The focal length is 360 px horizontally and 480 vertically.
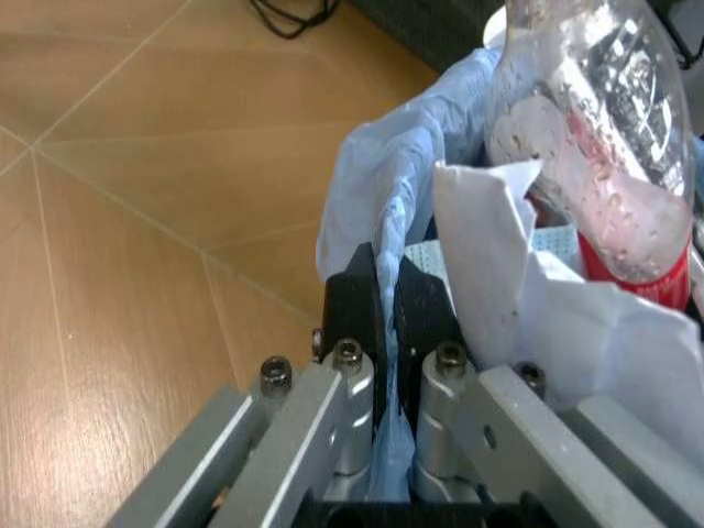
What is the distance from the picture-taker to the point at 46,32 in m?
0.443

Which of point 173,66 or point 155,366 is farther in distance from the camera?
point 173,66

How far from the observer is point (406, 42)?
0.789 m

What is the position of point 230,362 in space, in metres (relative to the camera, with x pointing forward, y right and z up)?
(0.371, -0.125, -0.078)

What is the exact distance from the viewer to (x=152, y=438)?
0.315 m

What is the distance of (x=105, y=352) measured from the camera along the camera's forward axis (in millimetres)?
327

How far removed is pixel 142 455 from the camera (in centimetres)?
30.6

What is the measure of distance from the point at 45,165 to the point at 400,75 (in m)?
0.604

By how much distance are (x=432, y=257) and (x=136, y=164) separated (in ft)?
1.367

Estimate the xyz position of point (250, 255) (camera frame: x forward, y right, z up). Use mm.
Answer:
(431, -121, 7)

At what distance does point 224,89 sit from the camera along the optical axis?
52.5cm

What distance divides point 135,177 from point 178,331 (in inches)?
6.14

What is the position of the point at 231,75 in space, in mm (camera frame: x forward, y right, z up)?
(543, -181, 216)

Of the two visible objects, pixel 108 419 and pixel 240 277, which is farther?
pixel 240 277

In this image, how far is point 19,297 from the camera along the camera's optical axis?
31.8 centimetres

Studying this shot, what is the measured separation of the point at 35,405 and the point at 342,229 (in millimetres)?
317

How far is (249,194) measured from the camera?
18.37 inches

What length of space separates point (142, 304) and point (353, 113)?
41.2 cm

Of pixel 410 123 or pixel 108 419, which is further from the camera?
pixel 108 419

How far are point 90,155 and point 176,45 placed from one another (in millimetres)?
196

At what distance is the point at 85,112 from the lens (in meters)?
0.421

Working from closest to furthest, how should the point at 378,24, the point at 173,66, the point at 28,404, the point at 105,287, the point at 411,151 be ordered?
the point at 411,151 < the point at 28,404 < the point at 105,287 < the point at 173,66 < the point at 378,24

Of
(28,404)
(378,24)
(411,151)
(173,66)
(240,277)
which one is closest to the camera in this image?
(411,151)
